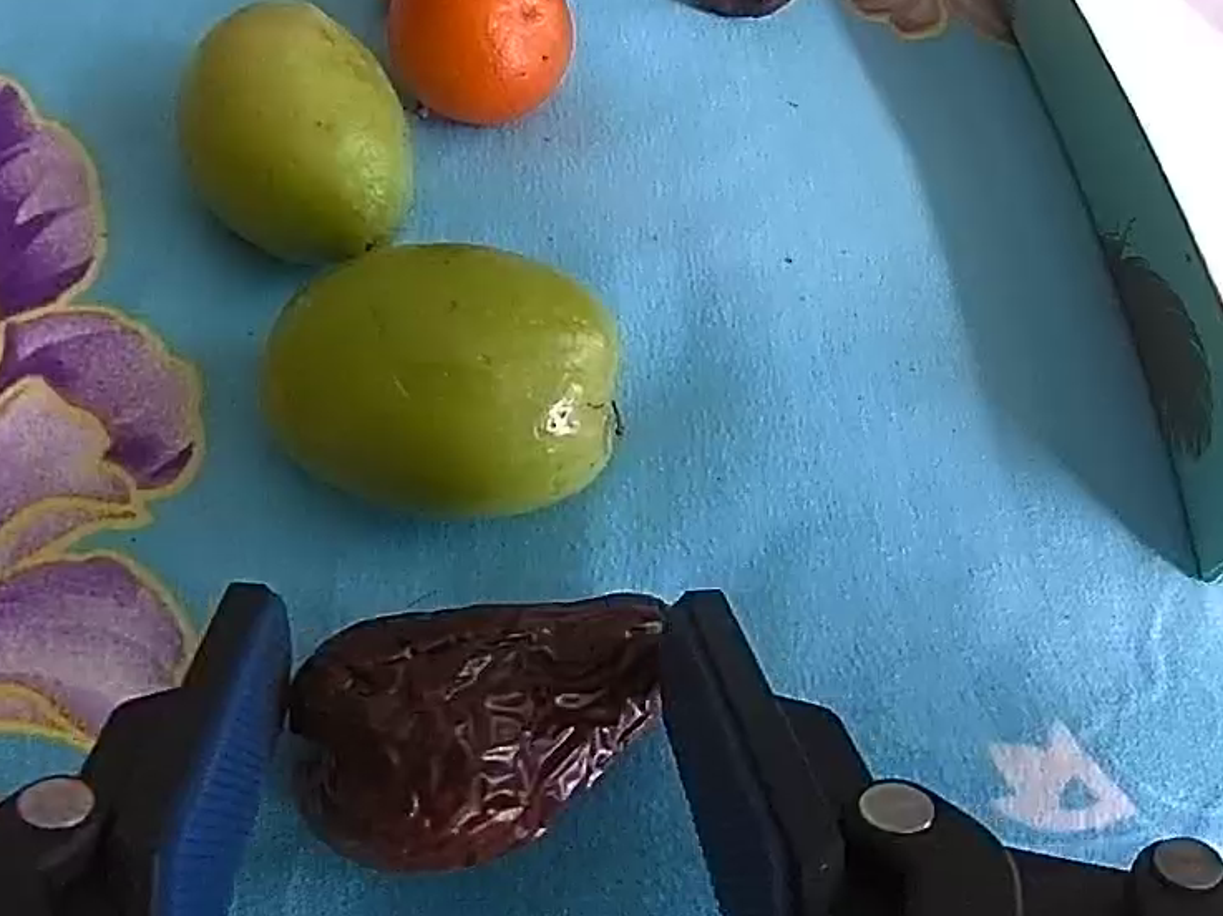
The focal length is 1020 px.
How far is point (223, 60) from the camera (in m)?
0.157
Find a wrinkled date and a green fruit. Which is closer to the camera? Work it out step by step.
Wrinkled date: pixel (450, 735), depth ≈ 10.5 cm
Green fruit: pixel (423, 375), depth ≈ 13.1 cm
Compare the depths: 10.5 < 13.1
Closer to the camera: wrinkled date
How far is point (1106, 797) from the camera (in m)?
0.126
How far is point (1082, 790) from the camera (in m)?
0.126
